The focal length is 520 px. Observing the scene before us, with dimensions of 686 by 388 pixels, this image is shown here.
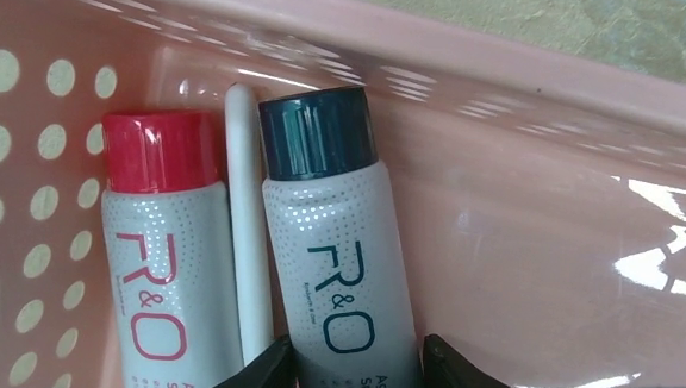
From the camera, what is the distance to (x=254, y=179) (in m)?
0.14

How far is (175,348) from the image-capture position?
5.31 inches

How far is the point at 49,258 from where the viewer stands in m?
0.13

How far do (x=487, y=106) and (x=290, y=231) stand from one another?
52 mm

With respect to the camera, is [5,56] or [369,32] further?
[5,56]

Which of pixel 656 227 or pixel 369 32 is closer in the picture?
pixel 369 32

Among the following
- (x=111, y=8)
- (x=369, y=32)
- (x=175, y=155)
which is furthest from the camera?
(x=175, y=155)

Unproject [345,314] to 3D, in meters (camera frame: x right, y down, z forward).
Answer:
(0.001, 0.028, 0.119)

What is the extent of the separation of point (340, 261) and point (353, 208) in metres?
0.01

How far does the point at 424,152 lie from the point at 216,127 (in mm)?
58

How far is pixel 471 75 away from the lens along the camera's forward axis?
0.06 m

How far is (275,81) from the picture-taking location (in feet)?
0.48

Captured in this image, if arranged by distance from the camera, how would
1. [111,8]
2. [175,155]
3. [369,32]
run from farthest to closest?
[175,155]
[111,8]
[369,32]

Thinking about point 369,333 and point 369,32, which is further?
point 369,333

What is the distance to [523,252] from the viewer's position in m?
0.14

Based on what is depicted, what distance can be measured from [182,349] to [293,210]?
5.1 cm

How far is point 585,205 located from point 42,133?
13.7 cm

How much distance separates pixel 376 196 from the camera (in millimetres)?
120

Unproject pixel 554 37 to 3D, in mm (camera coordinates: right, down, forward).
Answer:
(57, -42, 137)

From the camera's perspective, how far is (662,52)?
0.440 ft

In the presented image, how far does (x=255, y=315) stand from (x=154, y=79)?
2.86 inches

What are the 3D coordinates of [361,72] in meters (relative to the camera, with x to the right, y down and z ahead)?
(0.004, -0.023, 0.097)

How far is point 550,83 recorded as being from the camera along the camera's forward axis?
0.06 m
